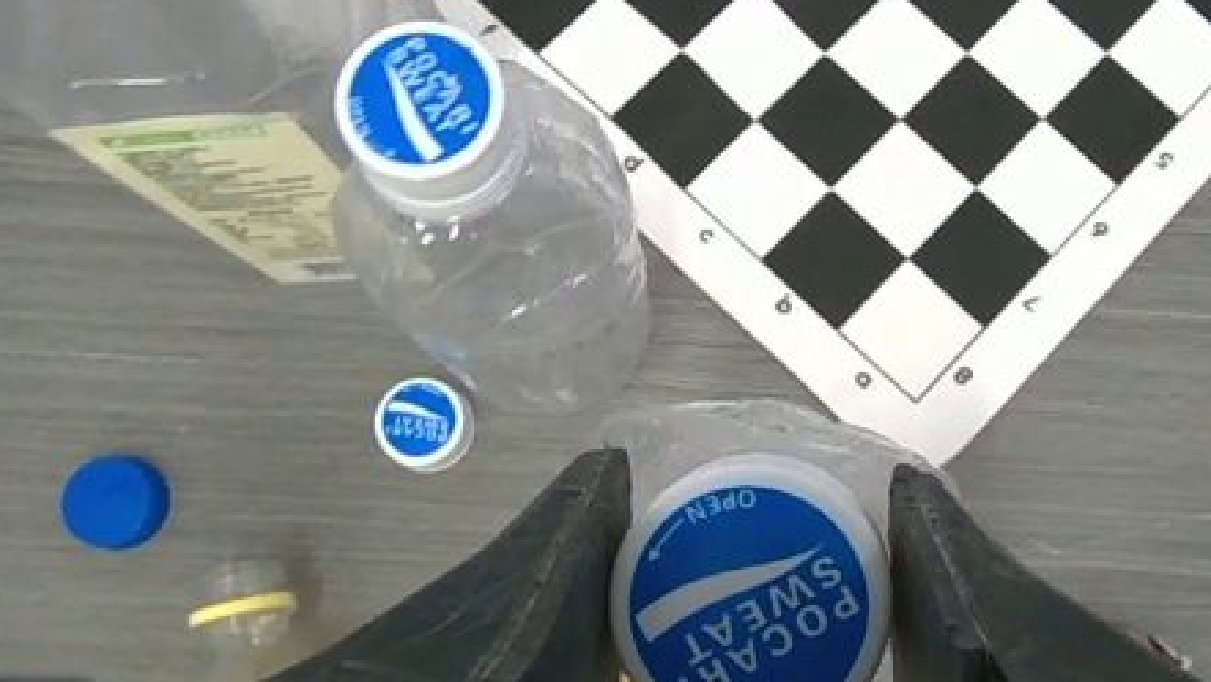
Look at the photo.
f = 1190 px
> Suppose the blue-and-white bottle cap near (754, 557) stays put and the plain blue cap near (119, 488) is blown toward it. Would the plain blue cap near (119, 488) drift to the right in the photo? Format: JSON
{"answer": "yes"}
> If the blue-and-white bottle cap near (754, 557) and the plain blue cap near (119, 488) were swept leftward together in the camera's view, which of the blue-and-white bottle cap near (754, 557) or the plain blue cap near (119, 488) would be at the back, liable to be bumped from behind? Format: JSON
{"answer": "the blue-and-white bottle cap"}
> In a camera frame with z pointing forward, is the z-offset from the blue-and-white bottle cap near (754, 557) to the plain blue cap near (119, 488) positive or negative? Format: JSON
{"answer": "positive"}
